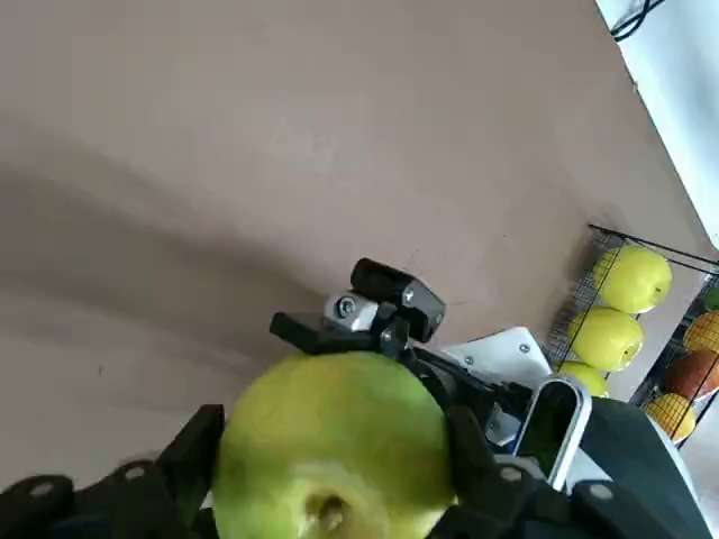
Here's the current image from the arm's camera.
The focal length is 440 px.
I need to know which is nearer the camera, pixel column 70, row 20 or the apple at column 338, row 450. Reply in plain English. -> The apple at column 338, row 450 is in front.
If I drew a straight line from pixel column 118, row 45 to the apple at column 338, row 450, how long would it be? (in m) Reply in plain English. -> The distance is about 0.340 m.
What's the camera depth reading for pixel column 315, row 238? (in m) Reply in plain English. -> That's 0.461 m.
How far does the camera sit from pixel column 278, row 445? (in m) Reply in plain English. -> 0.120 m from the camera.
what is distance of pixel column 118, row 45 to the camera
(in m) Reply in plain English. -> Depth: 0.316 m.
